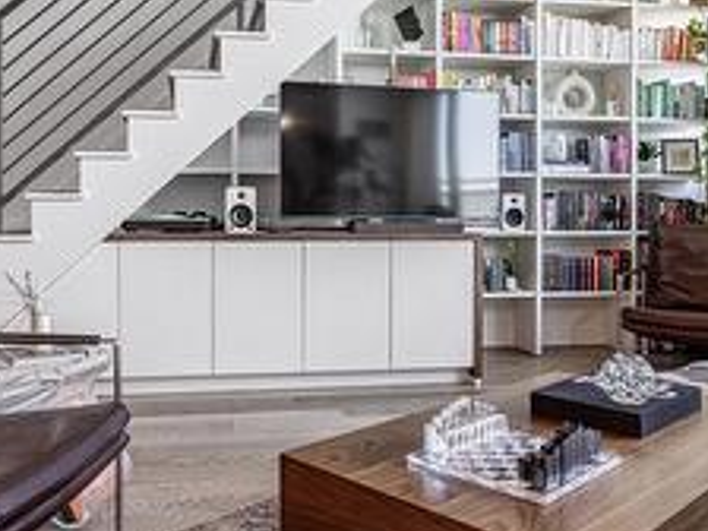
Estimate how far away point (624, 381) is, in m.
2.189
